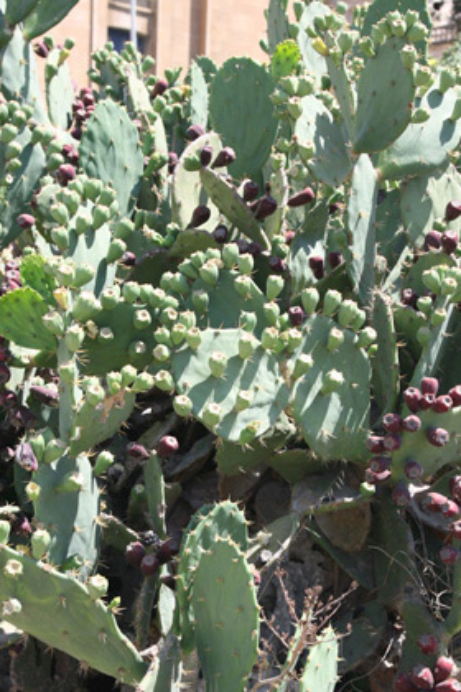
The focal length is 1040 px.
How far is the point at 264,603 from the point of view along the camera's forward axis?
2.39 metres

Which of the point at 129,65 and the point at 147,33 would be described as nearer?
the point at 129,65

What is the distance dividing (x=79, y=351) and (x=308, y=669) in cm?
80

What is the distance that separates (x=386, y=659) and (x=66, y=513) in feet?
2.73

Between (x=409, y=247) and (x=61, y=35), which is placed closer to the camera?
(x=409, y=247)

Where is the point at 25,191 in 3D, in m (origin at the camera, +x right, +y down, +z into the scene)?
(-0.52, -0.39, 2.67)

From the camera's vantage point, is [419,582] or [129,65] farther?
[129,65]

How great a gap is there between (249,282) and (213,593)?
66 centimetres

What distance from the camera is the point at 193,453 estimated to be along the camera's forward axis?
241cm

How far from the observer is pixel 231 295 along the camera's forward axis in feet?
7.25

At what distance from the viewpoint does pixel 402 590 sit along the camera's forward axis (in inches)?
86.0

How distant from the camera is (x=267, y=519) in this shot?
97.5 inches

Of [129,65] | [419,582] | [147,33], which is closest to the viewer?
[419,582]

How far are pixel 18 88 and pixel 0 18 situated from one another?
0.78ft

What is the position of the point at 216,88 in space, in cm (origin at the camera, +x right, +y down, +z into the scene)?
(-4, -65, 271)

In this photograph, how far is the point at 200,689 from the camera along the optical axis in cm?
205

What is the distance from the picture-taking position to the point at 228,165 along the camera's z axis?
258cm

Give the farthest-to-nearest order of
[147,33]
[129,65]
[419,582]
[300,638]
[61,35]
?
[147,33] → [61,35] → [129,65] → [419,582] → [300,638]

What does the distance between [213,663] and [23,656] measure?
1.84ft

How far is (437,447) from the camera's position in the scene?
2.10 metres

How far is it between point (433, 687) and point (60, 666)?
82 cm

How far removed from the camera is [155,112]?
9.96ft

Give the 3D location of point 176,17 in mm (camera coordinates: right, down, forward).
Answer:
(-1171, -7177, 23481)
